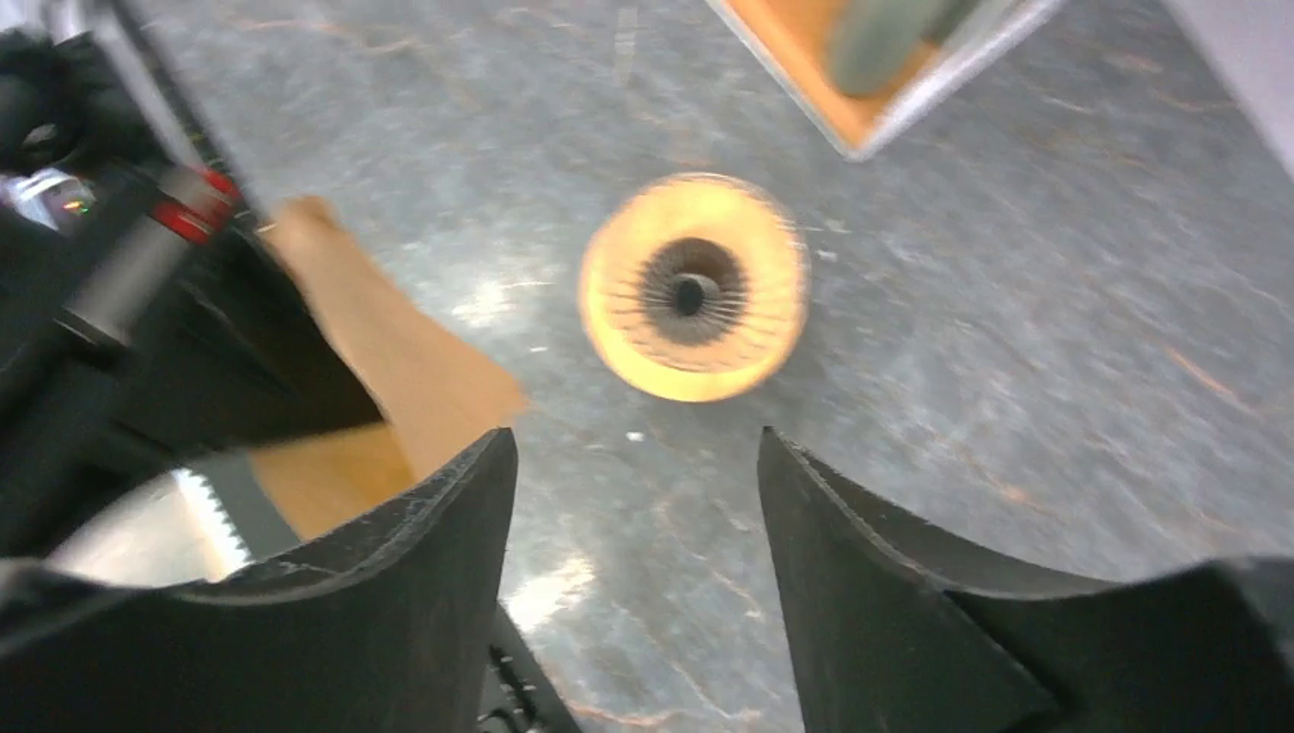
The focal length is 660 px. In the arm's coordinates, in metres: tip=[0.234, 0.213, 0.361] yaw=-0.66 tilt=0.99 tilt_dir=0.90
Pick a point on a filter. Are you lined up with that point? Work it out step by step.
Filter: pixel (395, 368)
Spot straight below the gripper: (633, 442)
Offset right in the image ≈ -0.073 m
Offset up in the image ≈ 0.023 m
Image right, in the arm's axes = (cos(yaw), sin(yaw)) = (cos(-0.66), sin(-0.66)) = (0.790, -0.613)
Image up, in the arm's axes = (-sin(yaw), cos(yaw)) = (0.613, 0.790)
Move = offset right × image right + offset up × image up = -0.073 × (0.790, -0.613) + 0.023 × (0.613, 0.790) = (-0.044, 0.063) m
Goal = tip + move = (0.234, 0.213) + (-0.044, 0.063) = (0.190, 0.276) m
Distance to move = √((-0.044)² + 0.063²) = 0.077 m
Lined up (within 0.02 m)? 0.077 ≥ 0.02, so no
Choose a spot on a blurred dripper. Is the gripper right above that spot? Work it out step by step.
Blurred dripper: pixel (693, 290)
Spot straight below the gripper: (633, 442)
Offset right in the image ≈ 0.033 m
Offset up in the image ≈ 0.083 m
Image right, in the arm's axes = (cos(yaw), sin(yaw)) = (cos(-0.66), sin(-0.66)) = (0.790, -0.613)
Image up, in the arm's axes = (-sin(yaw), cos(yaw)) = (0.613, 0.790)
Move = offset right × image right + offset up × image up = 0.033 × (0.790, -0.613) + 0.083 × (0.613, 0.790) = (0.077, 0.045) m
Goal = tip + move = (0.234, 0.213) + (0.077, 0.045) = (0.311, 0.258) m
Distance to move = √(0.077² + 0.045²) = 0.089 m
Lined up (within 0.02 m)? 0.089 ≥ 0.02, so no
